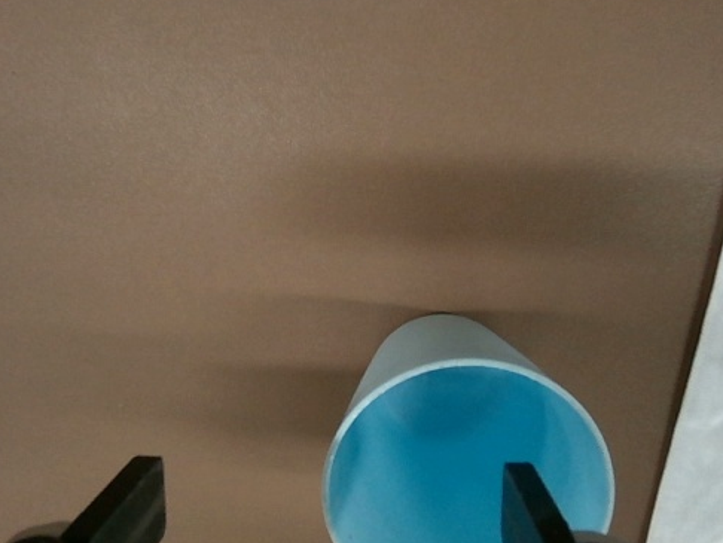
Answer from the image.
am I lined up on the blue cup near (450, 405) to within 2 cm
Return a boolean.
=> false
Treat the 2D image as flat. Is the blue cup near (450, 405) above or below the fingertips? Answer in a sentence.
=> In the 2D image, the blue cup near (450, 405) is above the fingertips.
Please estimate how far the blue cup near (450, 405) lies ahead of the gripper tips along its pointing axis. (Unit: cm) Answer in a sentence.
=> The remaining forward travel before the fingers are even with the blue cup near (450, 405) is 6.9 cm.
